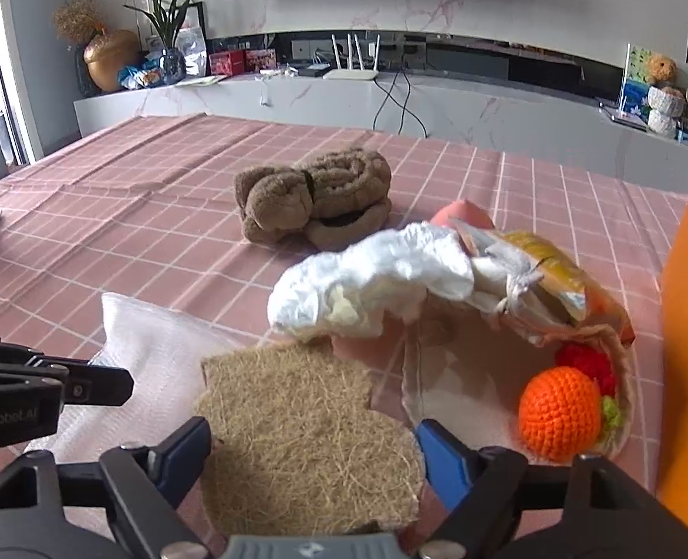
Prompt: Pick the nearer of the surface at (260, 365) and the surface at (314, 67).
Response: the surface at (260, 365)

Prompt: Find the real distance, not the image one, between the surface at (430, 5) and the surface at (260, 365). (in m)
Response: 1.77 meters

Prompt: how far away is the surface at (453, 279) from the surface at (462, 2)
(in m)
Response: 1.69 meters

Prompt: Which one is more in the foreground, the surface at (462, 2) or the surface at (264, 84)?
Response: the surface at (462, 2)

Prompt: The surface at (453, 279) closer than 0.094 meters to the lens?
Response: no

